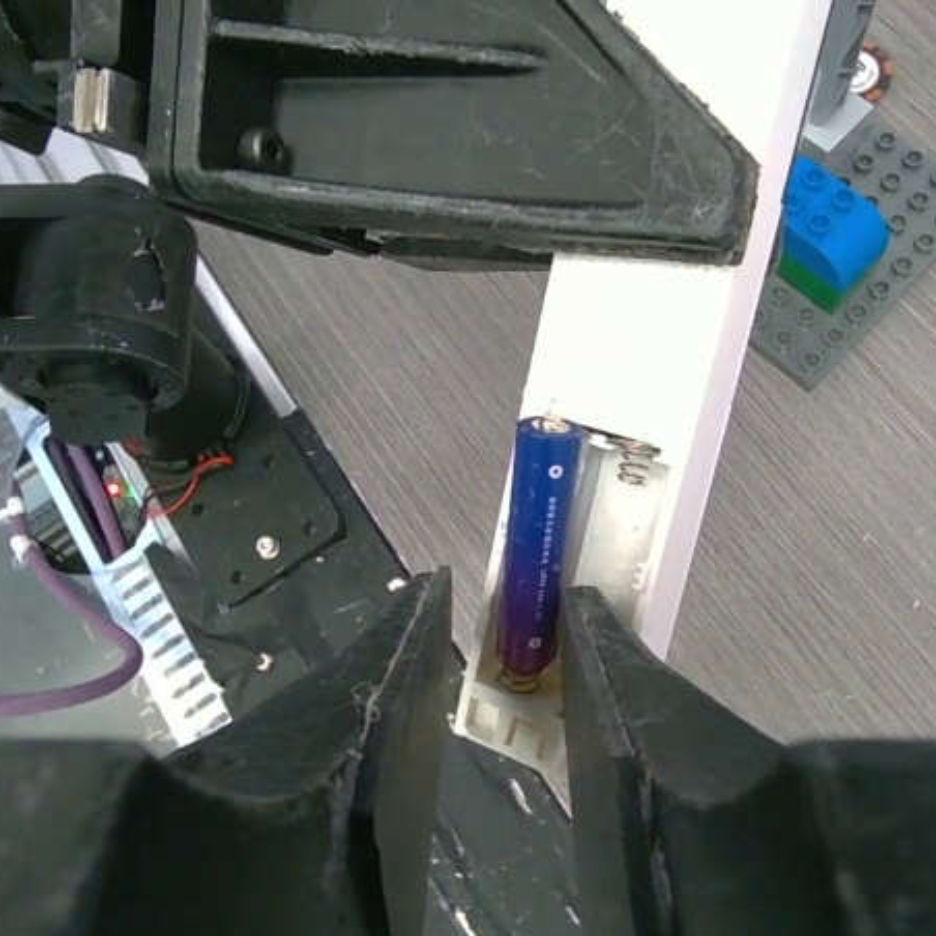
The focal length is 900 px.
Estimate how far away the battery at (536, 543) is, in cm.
15.1
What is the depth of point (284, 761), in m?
0.074
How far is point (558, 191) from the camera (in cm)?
12.9
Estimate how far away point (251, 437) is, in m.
0.432
